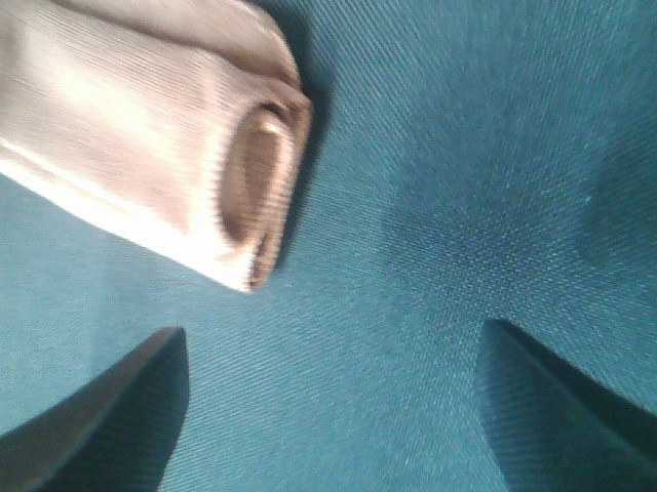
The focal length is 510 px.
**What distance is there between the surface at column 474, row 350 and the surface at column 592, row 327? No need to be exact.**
Around 4 centimeters.

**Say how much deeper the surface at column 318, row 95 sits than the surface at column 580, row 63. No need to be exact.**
4 centimeters farther.

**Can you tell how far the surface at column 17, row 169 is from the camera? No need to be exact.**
Roughly 22 centimeters.

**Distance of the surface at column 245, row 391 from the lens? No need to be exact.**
About 24 centimeters.

